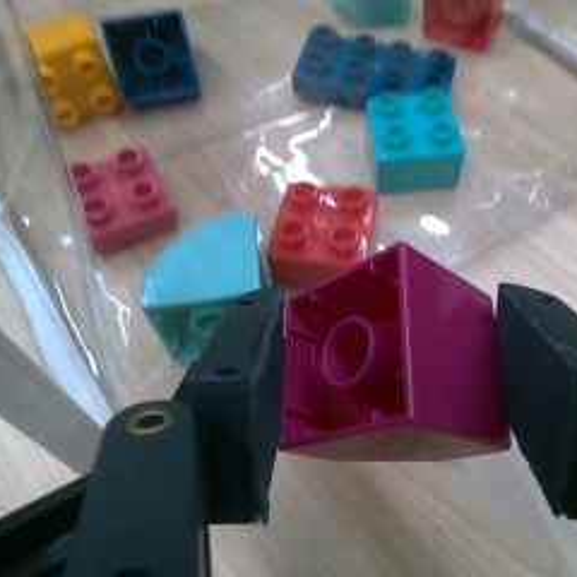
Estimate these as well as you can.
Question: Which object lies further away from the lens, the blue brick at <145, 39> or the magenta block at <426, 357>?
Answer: the blue brick

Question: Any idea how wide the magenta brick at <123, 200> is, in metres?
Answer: 0.027 metres

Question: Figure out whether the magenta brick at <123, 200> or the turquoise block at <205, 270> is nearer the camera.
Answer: the turquoise block

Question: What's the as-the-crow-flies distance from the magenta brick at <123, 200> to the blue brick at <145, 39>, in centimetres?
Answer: 7.3 centimetres

